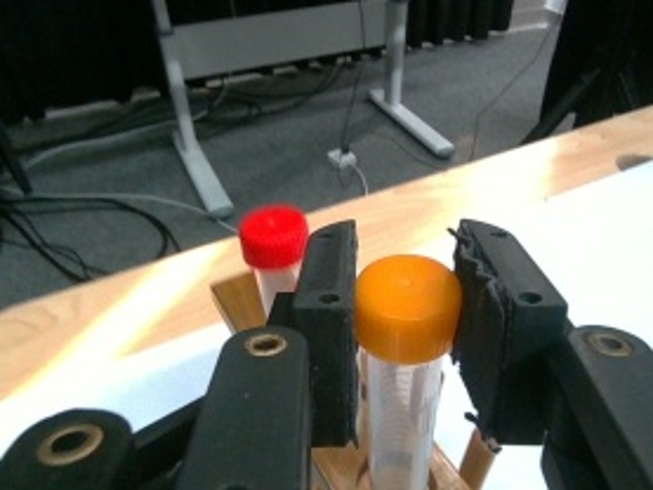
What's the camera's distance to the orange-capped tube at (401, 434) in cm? about 10.5 centimeters
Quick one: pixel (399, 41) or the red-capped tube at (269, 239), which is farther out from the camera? pixel (399, 41)
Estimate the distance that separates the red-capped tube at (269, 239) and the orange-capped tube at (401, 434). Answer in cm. about 7.0 centimeters
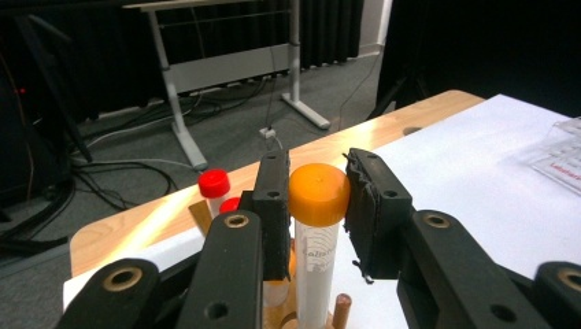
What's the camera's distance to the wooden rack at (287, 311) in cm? about 19.0 centimeters
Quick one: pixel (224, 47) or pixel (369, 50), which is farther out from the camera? pixel (369, 50)
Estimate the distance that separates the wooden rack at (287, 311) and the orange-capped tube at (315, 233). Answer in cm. about 12.1 centimeters
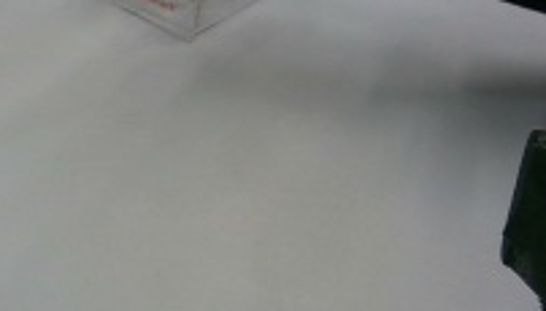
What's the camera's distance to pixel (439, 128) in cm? about 39.7 centimeters
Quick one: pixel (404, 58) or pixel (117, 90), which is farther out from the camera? pixel (404, 58)
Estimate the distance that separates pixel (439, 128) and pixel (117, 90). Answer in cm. about 20.6 centimeters
